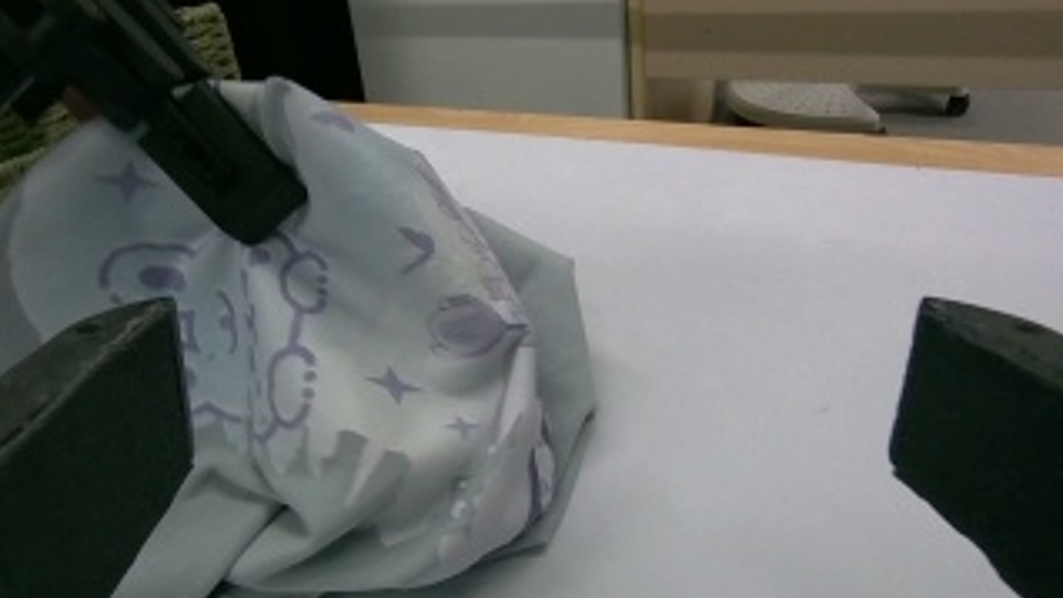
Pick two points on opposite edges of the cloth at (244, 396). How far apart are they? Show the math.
Actual size: about 12.2 cm
Endpoints: (155, 167), (321, 594)
Apparent size = sqrt((321 - 155)^2 + (594 - 167)^2) = 458 px
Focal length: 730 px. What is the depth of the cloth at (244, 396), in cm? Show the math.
Depth = focal length * actual size / apparent size = 730 * 12.2 / 458 = 19.4 cm
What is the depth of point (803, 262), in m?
0.337
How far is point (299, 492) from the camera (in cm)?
18.4
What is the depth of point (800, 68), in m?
1.415
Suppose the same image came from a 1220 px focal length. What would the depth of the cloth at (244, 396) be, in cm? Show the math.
Depth = focal length * actual size / apparent size = 1220 * 12.2 / 458 = 32.5 cm
